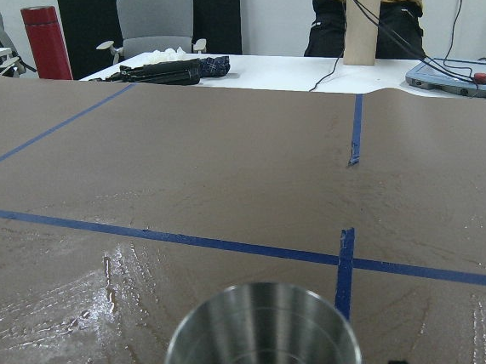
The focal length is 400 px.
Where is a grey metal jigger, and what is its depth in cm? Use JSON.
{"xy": [254, 323], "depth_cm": 12.4}
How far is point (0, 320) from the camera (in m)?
0.252
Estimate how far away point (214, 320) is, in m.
0.117
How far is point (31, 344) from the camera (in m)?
0.236
